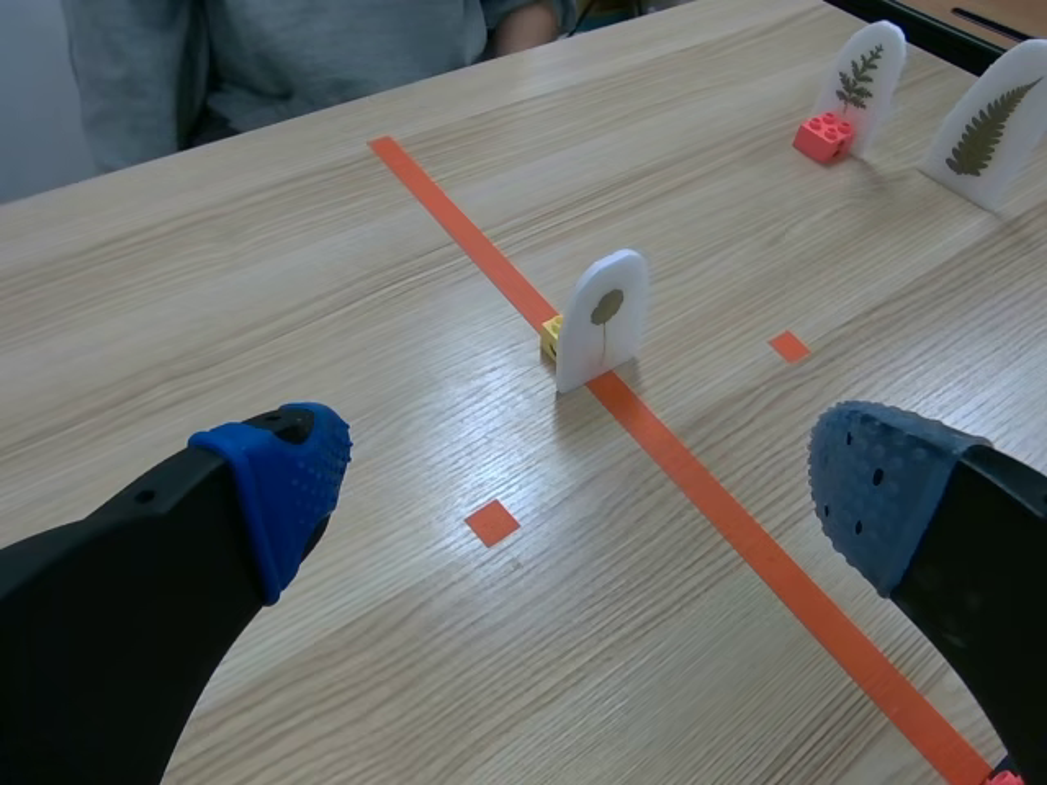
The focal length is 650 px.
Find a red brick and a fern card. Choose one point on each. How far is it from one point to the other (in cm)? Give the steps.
Red brick: at (826, 138), depth ≈ 48.0 cm
Fern card: at (990, 125), depth ≈ 43.4 cm
Difference in the image plane ≈ 9.1 cm
Depth difference = 48.0 − 43.4 = 4.6 cm
Distance = √(difference in the image plane² + depth difference²) = √(9.1² + 4.6²) = 10.2 cm
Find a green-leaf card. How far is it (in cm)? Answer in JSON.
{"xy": [862, 79], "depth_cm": 46.1}
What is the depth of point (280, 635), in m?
0.281
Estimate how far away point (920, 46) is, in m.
0.646
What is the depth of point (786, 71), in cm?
56.2
